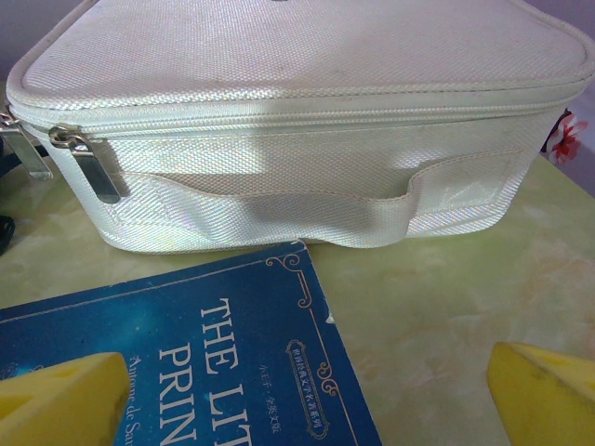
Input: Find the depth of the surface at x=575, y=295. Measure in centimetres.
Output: Around 18 cm.
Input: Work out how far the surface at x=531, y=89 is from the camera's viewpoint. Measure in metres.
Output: Roughly 0.13 m.
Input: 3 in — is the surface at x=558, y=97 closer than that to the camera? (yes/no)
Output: no
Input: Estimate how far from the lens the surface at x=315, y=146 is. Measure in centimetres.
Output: 14 cm or so.
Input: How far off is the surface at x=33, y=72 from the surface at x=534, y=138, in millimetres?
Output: About 211 mm.
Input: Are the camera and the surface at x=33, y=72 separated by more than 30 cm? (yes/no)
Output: no
